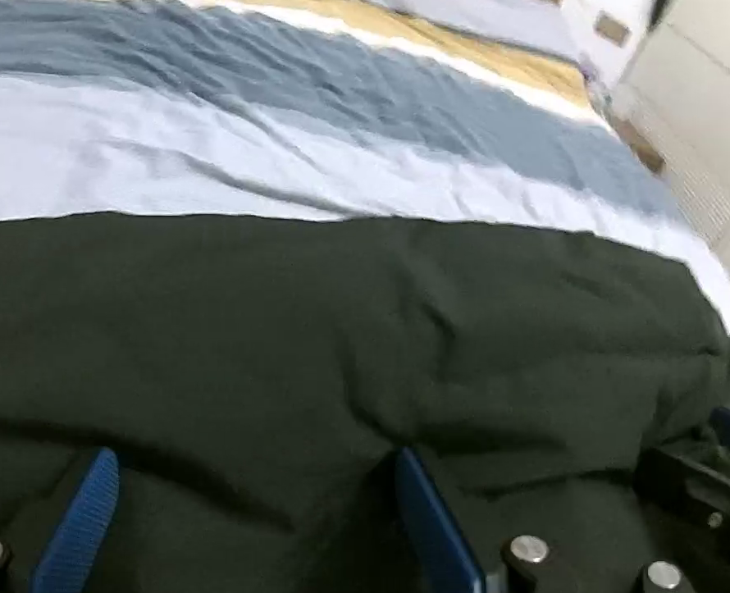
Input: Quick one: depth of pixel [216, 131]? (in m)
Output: 0.468
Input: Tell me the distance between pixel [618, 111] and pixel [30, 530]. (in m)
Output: 1.962
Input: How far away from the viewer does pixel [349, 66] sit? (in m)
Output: 0.688
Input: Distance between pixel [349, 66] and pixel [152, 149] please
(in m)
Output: 0.382
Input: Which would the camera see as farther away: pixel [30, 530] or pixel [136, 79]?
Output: pixel [136, 79]
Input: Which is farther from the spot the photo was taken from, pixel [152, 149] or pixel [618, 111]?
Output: pixel [618, 111]
